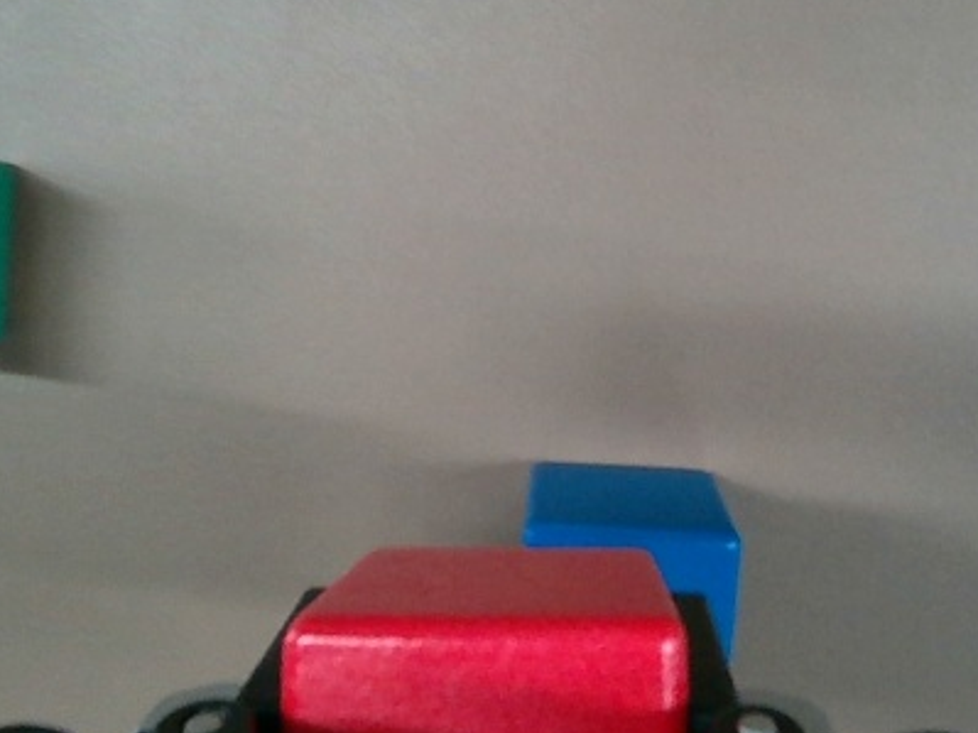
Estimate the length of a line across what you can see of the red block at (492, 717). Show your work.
Physical span: about 5.2 cm
Edges: (280, 717), (689, 717)
Apparent span = 689 - 280 = 409 px
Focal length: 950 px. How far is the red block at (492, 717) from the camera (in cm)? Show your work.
Distance from the camera = focal length * physical span / apparent span = 950 * 5.2 / 409 = 12.1 cm
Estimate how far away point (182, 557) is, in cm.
26.6
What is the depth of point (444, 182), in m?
0.250
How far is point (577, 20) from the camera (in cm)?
24.4
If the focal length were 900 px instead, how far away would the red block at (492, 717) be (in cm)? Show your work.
Distance from the camera = focal length * physical span / apparent span = 900 * 5.2 / 409 = 11.4 cm
